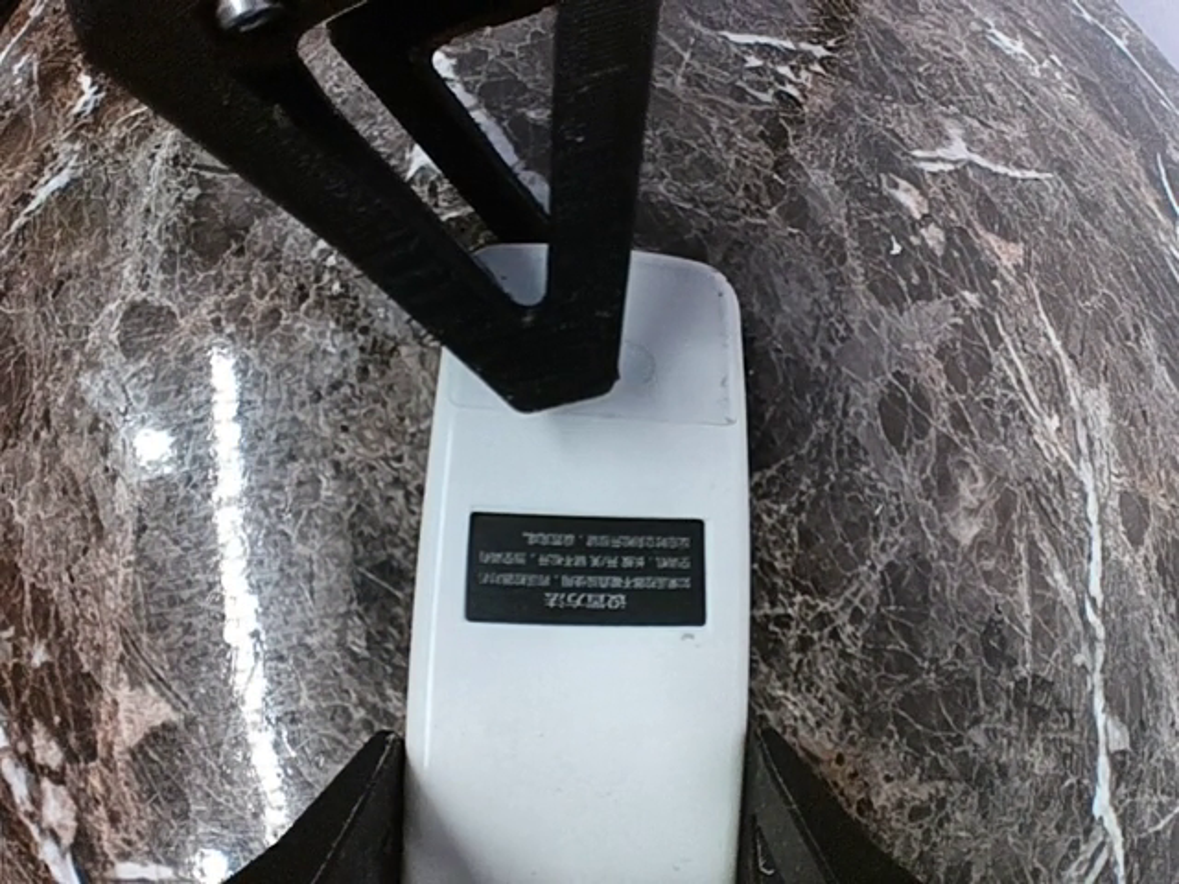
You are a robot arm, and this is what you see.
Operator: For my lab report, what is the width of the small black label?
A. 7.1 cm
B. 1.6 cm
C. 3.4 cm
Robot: B.
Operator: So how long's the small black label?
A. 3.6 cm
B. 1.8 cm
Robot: A.
